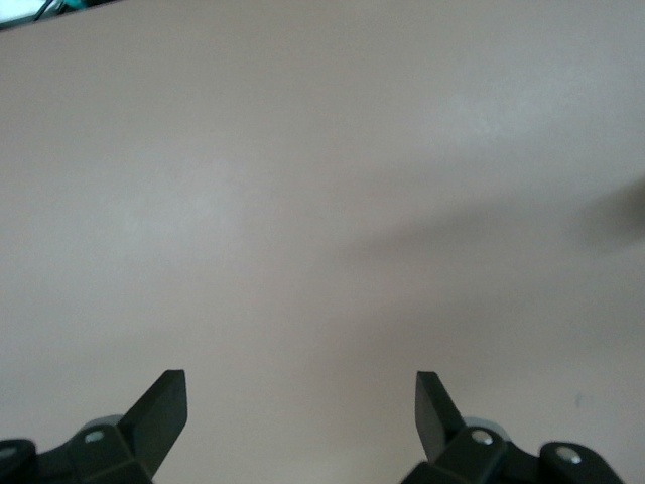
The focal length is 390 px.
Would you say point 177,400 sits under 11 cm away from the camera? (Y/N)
N
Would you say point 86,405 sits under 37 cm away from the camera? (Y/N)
N
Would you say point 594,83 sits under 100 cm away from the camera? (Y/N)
Y
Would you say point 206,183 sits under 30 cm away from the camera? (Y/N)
N
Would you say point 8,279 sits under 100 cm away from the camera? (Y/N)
Y
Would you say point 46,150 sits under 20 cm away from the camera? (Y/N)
N
